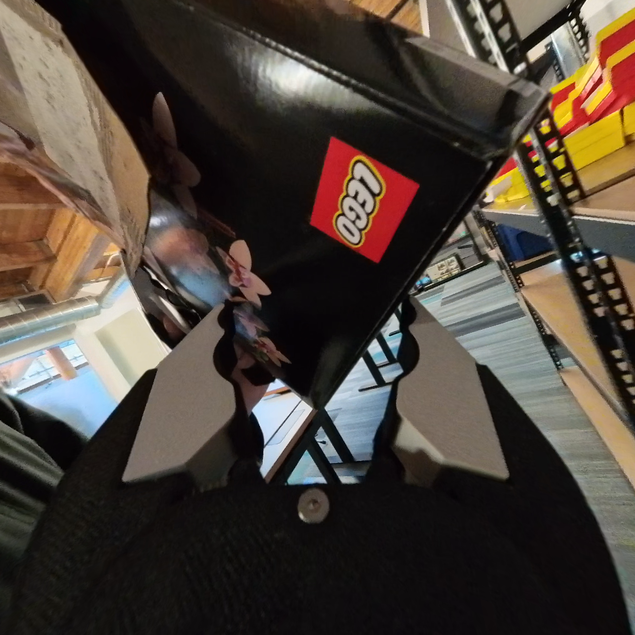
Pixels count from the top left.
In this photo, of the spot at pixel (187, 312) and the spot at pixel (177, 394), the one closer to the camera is the spot at pixel (177, 394).
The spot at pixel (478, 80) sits 7 cm from the camera.
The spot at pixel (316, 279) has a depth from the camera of 10 cm.
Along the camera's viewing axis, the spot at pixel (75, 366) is 491 cm out.
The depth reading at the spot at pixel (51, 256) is 343 cm.
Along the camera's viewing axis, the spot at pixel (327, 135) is 8 cm out.
